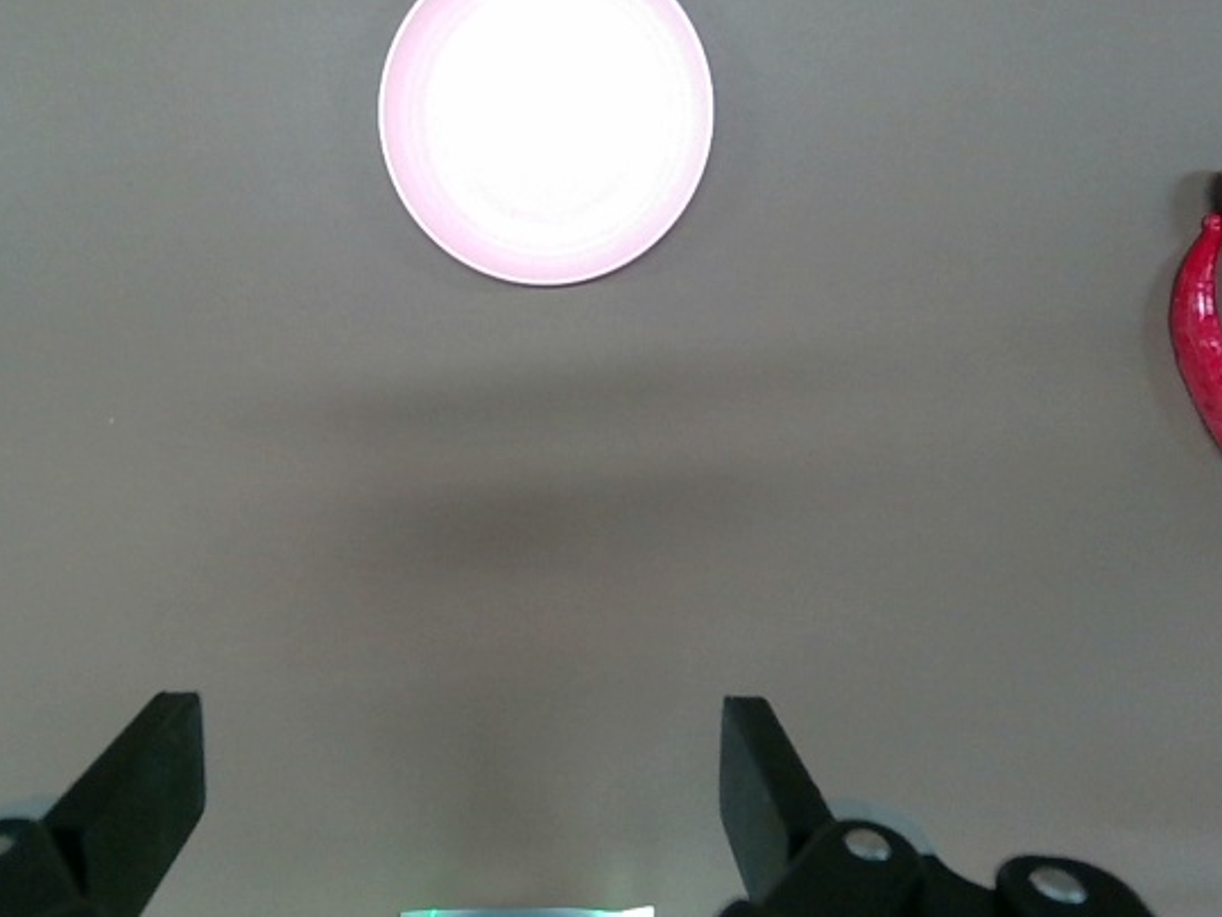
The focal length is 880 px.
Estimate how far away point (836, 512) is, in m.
0.584
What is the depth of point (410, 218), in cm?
55.6
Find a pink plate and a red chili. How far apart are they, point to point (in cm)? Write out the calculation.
Pink plate: pixel (546, 100), depth ≈ 53.0 cm
Red chili: pixel (1200, 340), depth ≈ 53.0 cm
Offset across the image ≈ 42.5 cm
Depth offset = 53.0 − 53.0 = 0.0 cm
Straight-line distance = √(offset across the image² + depth offset²) = √(42.5² + 0.0²) = 42.5 cm
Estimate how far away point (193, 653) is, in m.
0.623
